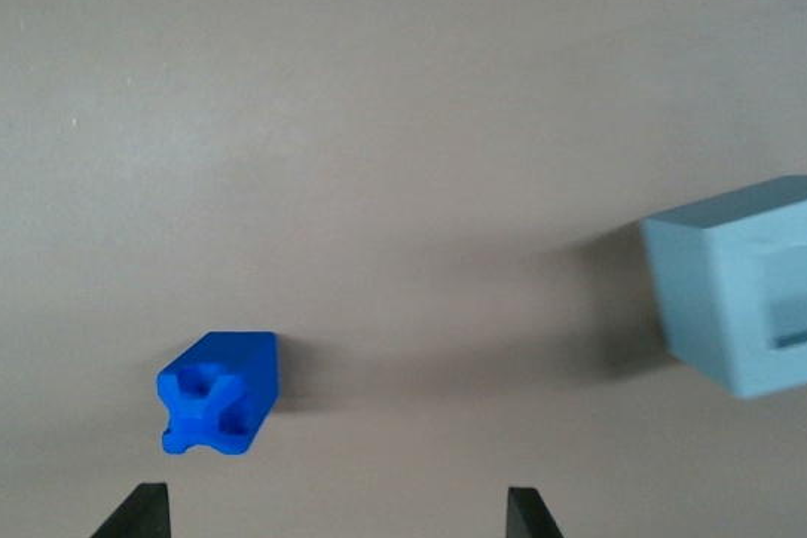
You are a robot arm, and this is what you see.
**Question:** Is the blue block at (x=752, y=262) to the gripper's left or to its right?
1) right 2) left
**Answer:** 1) right

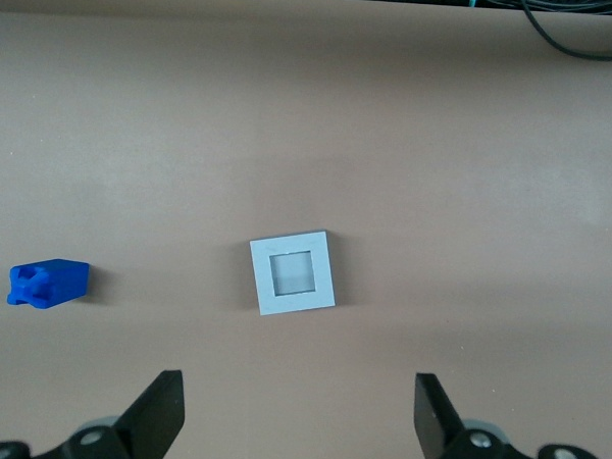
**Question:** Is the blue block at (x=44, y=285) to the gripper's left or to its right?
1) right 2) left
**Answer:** 2) left

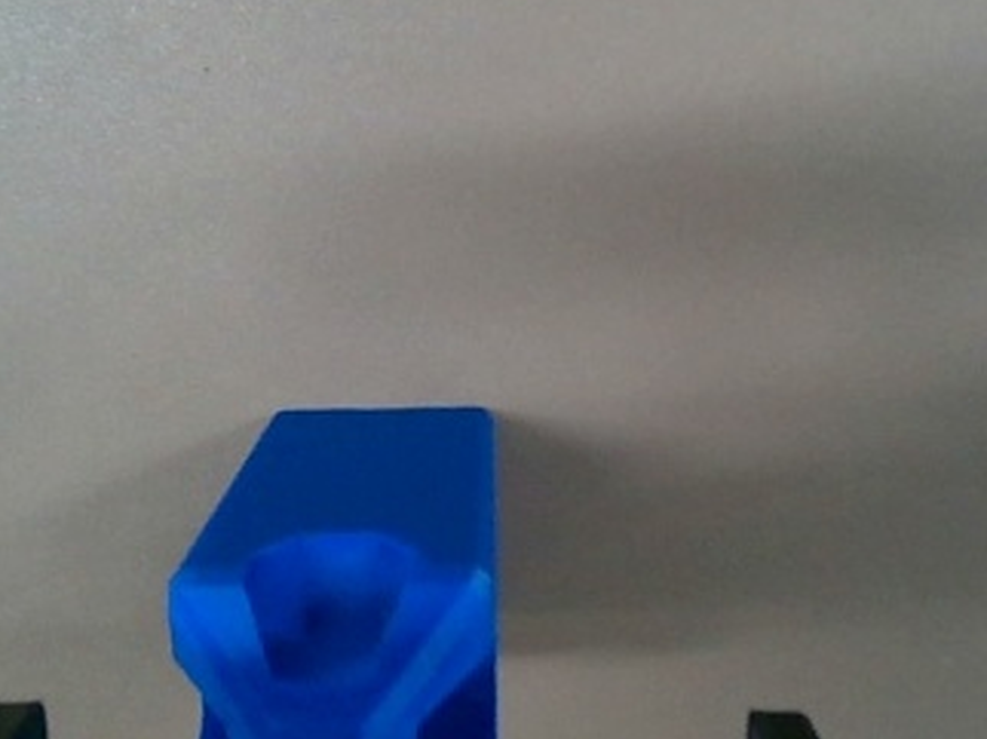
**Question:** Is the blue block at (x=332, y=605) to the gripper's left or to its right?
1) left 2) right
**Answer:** 1) left

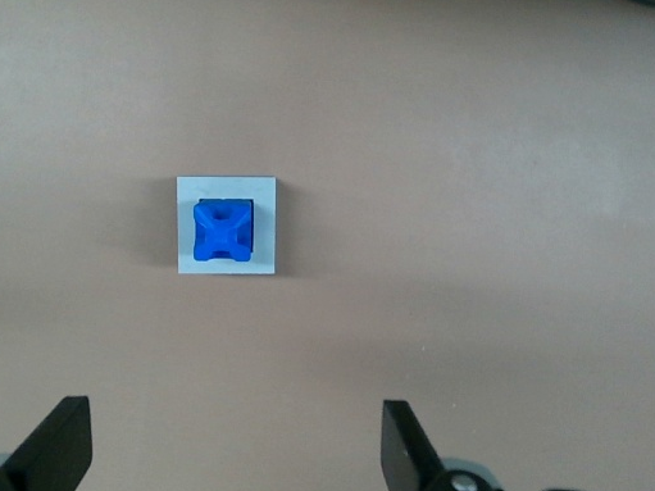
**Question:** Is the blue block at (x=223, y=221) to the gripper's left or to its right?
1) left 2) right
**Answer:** 1) left

